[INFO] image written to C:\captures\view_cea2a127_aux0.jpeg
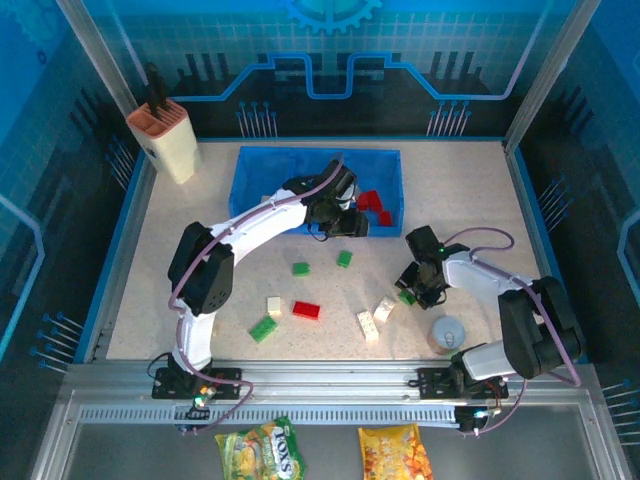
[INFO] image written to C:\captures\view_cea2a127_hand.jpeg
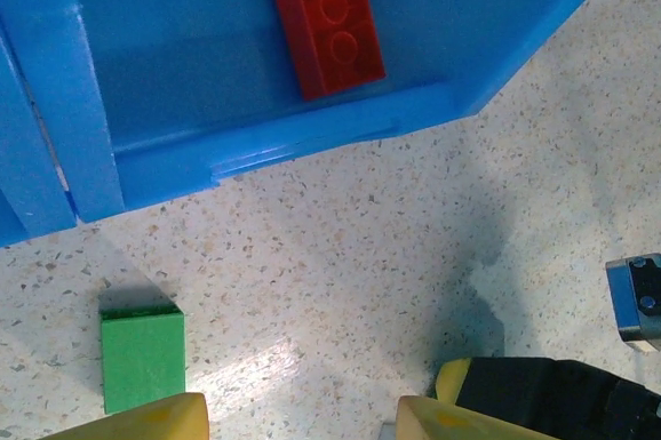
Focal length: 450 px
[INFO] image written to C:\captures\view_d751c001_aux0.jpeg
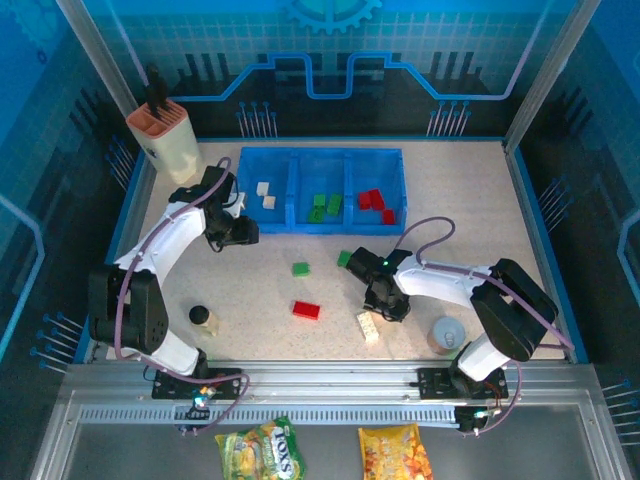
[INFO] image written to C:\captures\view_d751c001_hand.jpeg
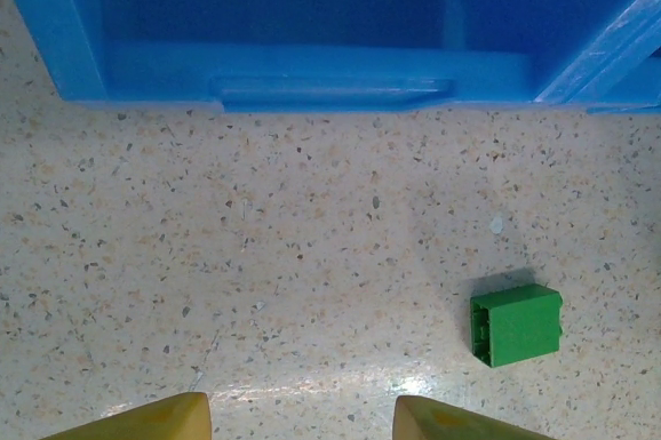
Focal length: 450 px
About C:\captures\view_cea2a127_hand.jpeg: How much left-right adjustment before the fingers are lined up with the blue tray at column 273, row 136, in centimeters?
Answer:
left: 0.9 centimetres
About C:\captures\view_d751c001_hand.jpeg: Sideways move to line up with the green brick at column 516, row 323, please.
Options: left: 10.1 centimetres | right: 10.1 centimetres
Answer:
right: 10.1 centimetres
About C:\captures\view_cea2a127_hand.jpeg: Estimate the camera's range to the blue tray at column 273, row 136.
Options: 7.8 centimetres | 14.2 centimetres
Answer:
14.2 centimetres
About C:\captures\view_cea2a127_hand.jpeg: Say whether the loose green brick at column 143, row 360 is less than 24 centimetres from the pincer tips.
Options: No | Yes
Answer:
Yes
